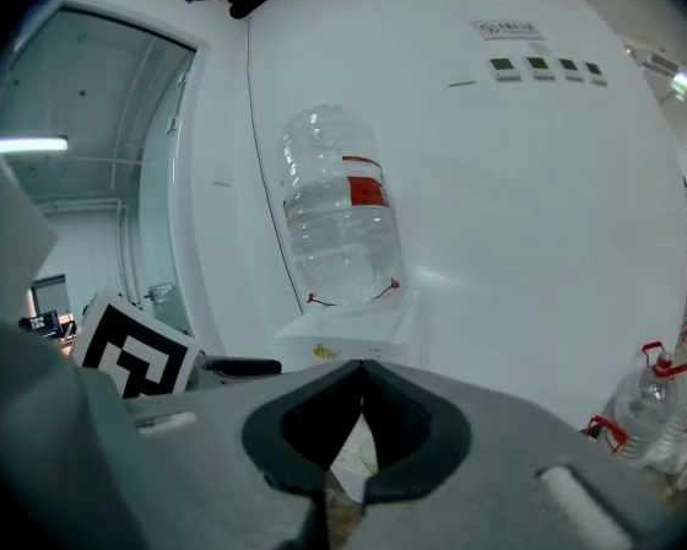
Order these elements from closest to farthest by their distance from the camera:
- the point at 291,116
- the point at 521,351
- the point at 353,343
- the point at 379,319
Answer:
the point at 353,343
the point at 379,319
the point at 521,351
the point at 291,116

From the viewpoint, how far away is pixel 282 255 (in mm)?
734

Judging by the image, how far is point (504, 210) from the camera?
377 mm

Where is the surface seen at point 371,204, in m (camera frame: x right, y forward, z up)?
(0.053, 0.348, 0.140)

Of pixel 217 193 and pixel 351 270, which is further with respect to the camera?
pixel 217 193

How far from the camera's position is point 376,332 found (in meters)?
0.315

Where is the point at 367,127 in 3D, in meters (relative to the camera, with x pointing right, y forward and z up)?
(0.051, 0.367, 0.355)

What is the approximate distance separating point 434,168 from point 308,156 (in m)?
0.352

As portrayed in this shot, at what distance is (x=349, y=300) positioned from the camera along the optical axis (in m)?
0.414

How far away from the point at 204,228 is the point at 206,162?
0.329 meters

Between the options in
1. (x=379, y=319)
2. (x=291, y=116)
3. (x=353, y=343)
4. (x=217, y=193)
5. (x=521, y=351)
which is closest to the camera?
(x=353, y=343)

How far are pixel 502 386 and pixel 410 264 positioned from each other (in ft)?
1.748

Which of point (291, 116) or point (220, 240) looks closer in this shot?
point (291, 116)

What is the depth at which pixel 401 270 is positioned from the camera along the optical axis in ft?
1.778

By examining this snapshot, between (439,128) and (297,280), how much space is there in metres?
0.713

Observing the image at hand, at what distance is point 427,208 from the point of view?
0.474 metres

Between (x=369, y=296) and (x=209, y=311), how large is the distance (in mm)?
703

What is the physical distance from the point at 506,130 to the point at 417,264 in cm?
48.4

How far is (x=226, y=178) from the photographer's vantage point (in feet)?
2.570

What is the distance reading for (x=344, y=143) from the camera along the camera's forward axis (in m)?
0.327

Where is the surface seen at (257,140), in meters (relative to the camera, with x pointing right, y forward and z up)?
(-0.414, 0.706, 0.613)

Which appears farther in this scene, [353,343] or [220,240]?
[220,240]

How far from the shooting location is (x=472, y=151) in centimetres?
38.1
